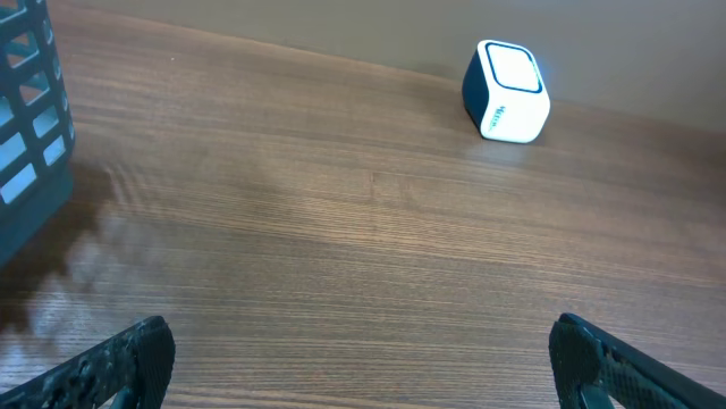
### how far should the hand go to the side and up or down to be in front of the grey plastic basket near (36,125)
I'd say 19.3 centimetres left and 2.0 centimetres up.

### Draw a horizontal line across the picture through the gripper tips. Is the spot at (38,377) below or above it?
The spot at (38,377) appears below the gripper tips in the picture.

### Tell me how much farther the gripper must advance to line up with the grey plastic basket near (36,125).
That'd be 14.3 centimetres.

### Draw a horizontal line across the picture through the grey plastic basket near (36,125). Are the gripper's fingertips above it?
No.

